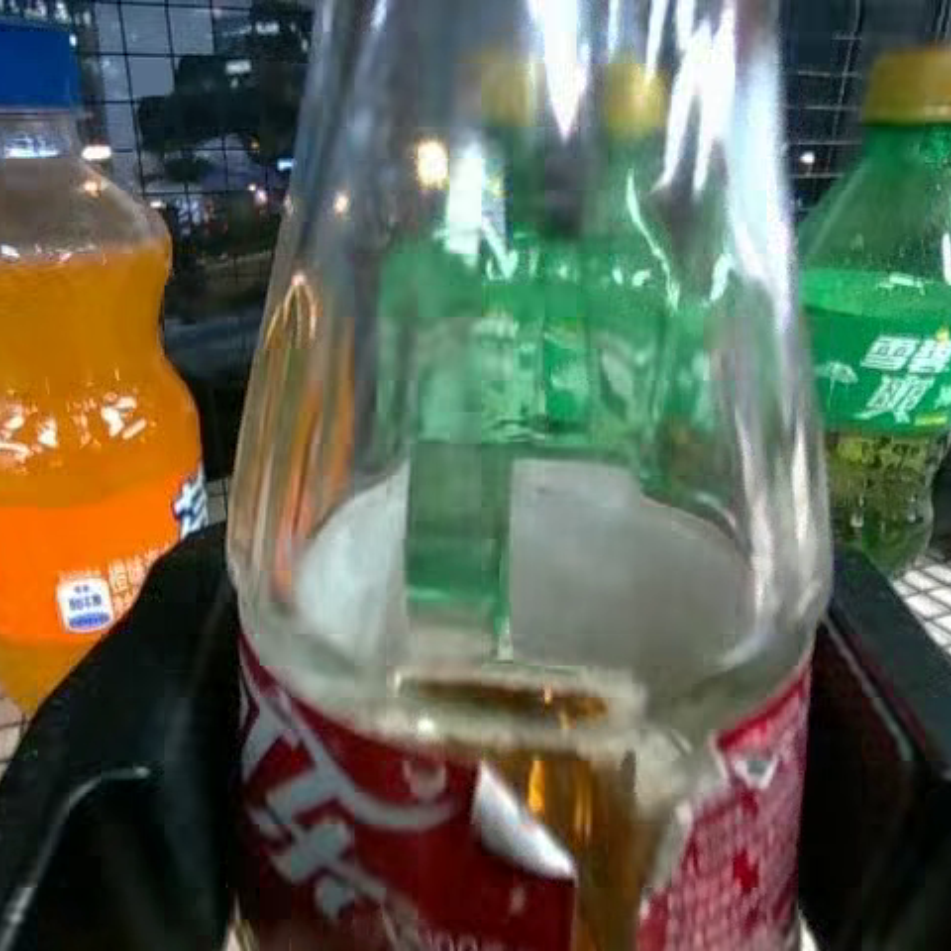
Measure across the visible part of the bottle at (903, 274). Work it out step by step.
Physical span ~ 15.4 cm
Opposite edges: (895, 52), (914, 559)
Span in the image = sqrt((914 - 895)**2 + (559 - 52)**2) = 507 px
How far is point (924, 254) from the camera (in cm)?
21.2
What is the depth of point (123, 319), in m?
0.172
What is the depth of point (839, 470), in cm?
23.6
